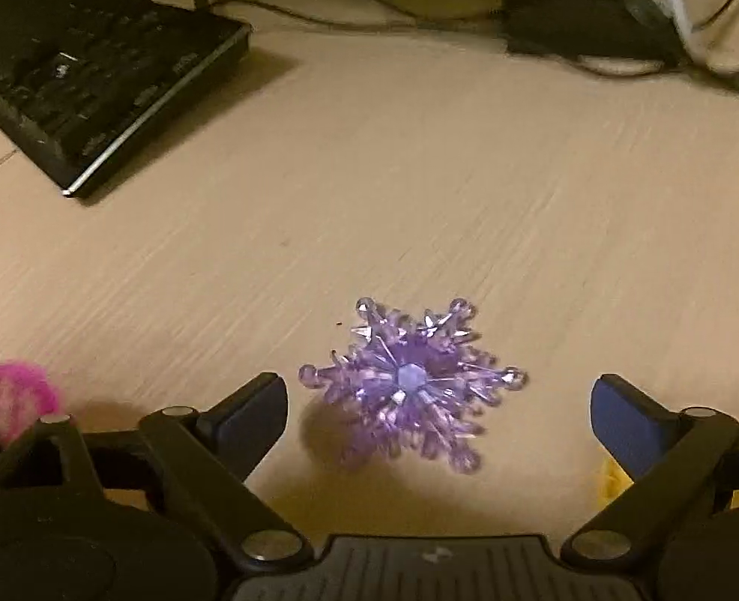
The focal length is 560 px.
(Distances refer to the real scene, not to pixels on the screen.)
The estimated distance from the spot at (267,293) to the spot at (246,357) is 2.9 centimetres.
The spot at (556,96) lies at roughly 27.2 centimetres from the camera.
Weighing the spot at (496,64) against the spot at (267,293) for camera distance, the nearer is the spot at (267,293).
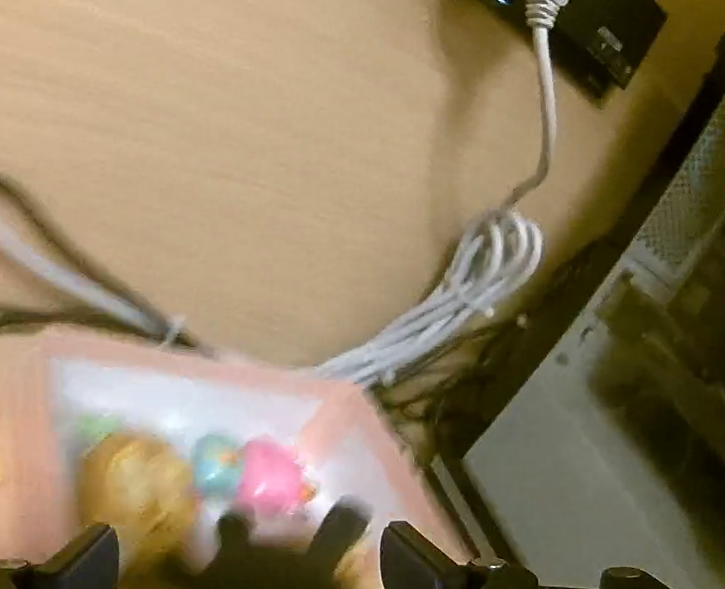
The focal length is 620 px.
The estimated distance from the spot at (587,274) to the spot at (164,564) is 30.1 centimetres.
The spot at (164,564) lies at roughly 23.1 centimetres from the camera.
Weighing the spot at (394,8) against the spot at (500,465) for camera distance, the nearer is the spot at (394,8).
